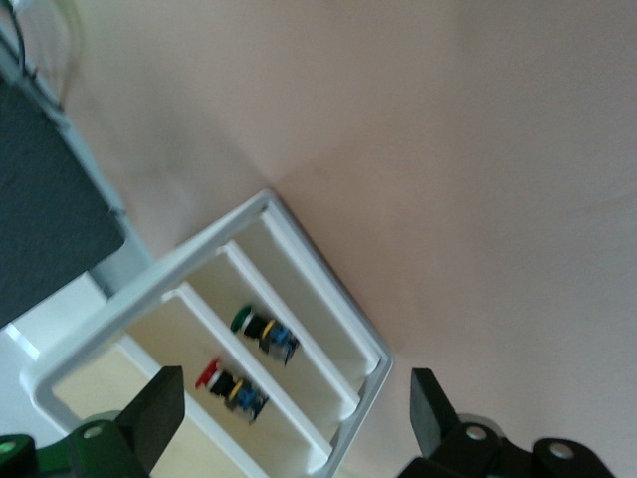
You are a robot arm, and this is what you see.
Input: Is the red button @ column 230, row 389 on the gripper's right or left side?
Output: left
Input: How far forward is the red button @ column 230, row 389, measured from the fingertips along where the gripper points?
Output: 24.2 cm
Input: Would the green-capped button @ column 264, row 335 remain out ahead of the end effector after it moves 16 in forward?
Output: no
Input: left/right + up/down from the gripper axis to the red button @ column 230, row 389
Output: left: 8.9 cm and down: 11.8 cm
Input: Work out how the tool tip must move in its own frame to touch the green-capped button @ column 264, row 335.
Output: left: 5.5 cm, down: 6.5 cm and forward: 26.5 cm
